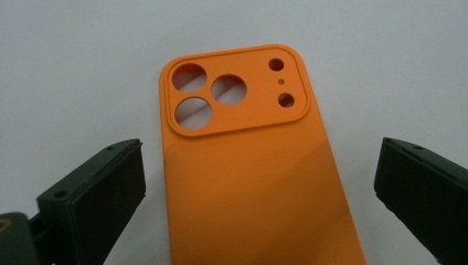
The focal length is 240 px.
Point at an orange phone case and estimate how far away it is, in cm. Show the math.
Pixel: (259, 193)
Edges: (163, 167), (331, 153)
Size in pixels = √((331 − 163)² + (167 − 153)²) = 169 px
Actual size ≈ 7.5 cm
Distance from the camera = focal length × actual size ÷ size in pixels = 240 × 7.5 ÷ 169 = 10.7 cm
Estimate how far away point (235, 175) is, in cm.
10.3
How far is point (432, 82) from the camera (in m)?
0.132
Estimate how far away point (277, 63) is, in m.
0.123
